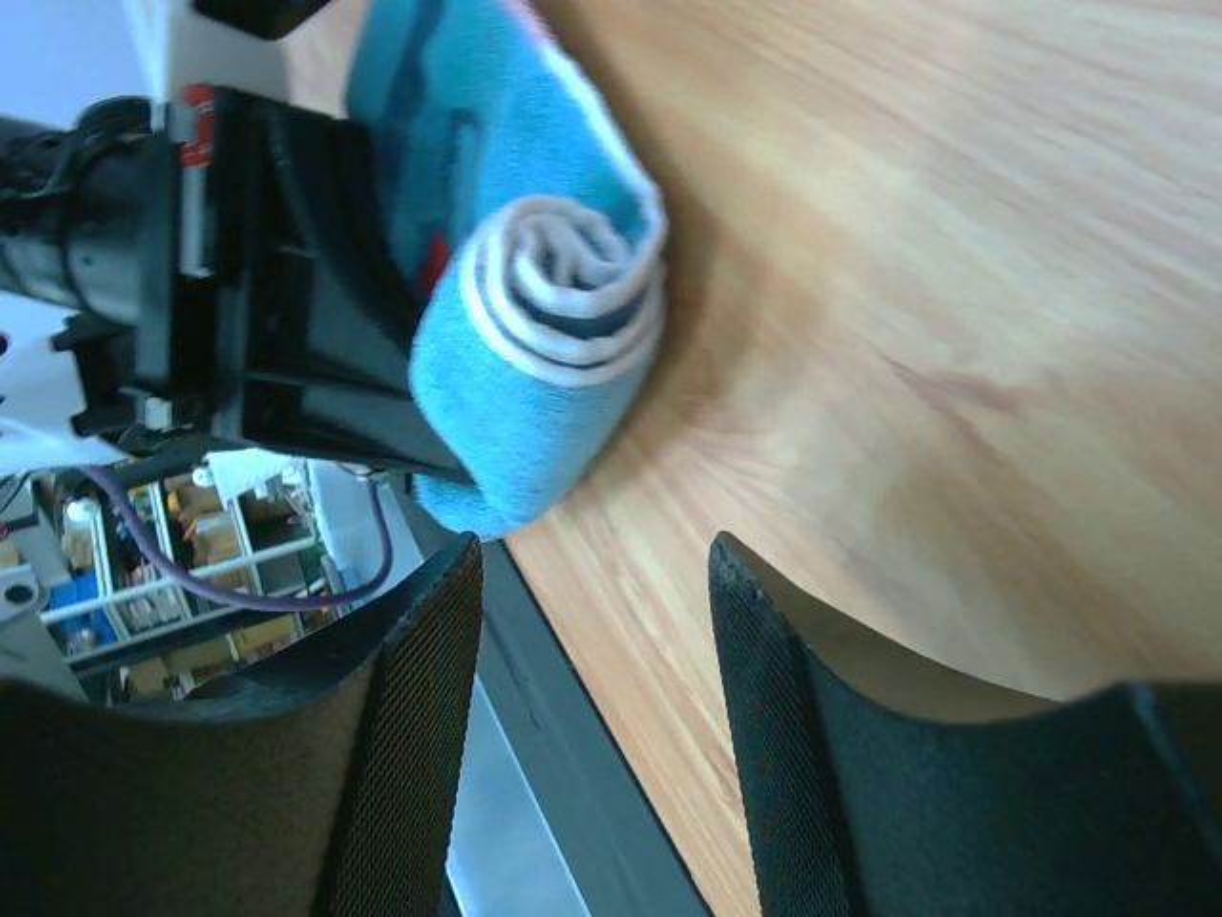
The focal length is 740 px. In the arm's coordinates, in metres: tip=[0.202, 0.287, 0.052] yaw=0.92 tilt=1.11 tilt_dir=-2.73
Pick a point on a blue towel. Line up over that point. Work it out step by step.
Blue towel: pixel (510, 172)
Where the gripper would land: (758, 507)
Gap right in the picture ≈ -0.091 m
Gap up in the picture ≈ 0.068 m
Picture right, in the arm's axes = (cos(yaw), sin(yaw)) = (cos(0.92), sin(0.92)) = (0.606, 0.796)
Picture up, in the arm's axes = (-sin(yaw), cos(yaw)) = (-0.796, 0.606)
Move = gap right * picture right + gap up * picture up = -0.091 * (0.606, 0.796) + 0.068 * (-0.796, 0.606) = (-0.109, -0.031) m
New position = tip + move = (0.202, 0.287) + (-0.109, -0.031) = (0.093, 0.256) m
Length of the move = sqrt((-0.109)^2 + (-0.031)^2) = 0.113 m
Lined up before the move (within 0.02 m)? 0.113 >= 0.02, so no
